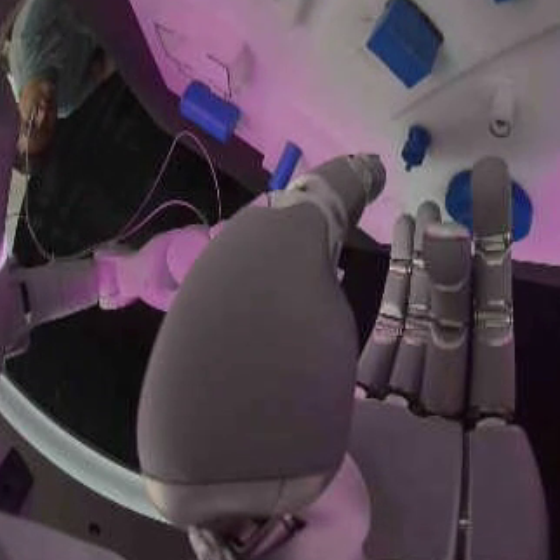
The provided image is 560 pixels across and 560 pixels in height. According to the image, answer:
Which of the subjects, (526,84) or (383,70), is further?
(383,70)

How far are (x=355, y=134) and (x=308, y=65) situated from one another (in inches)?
2.17

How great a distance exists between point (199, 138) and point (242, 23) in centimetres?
38.5

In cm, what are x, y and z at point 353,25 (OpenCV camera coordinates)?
(2.7, -8.9, 7.4)

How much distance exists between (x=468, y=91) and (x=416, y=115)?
0.119ft

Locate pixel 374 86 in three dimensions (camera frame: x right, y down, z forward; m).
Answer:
(0.046, -0.082, 0.098)

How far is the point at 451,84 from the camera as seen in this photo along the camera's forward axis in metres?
0.07

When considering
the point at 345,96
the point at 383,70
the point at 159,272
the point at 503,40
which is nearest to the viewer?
the point at 503,40

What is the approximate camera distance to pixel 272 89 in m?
0.16

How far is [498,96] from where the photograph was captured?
0.06 m

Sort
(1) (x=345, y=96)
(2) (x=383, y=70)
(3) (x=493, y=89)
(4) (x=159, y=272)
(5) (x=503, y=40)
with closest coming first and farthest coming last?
(5) (x=503, y=40) < (3) (x=493, y=89) < (2) (x=383, y=70) < (1) (x=345, y=96) < (4) (x=159, y=272)

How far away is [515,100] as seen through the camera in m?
0.05

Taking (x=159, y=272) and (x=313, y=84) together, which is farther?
(x=159, y=272)

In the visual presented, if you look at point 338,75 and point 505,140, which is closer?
point 505,140

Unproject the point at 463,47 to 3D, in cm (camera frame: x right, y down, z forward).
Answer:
(6.0, -6.6, 4.8)

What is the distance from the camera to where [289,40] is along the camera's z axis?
0.351 ft

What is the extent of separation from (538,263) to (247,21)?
270 millimetres

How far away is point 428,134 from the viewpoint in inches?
4.19

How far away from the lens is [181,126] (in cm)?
43.8

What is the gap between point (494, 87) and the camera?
0.179ft

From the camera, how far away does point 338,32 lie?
0.08 m

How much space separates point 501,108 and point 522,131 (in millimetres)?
20

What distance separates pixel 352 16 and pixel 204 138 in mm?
421
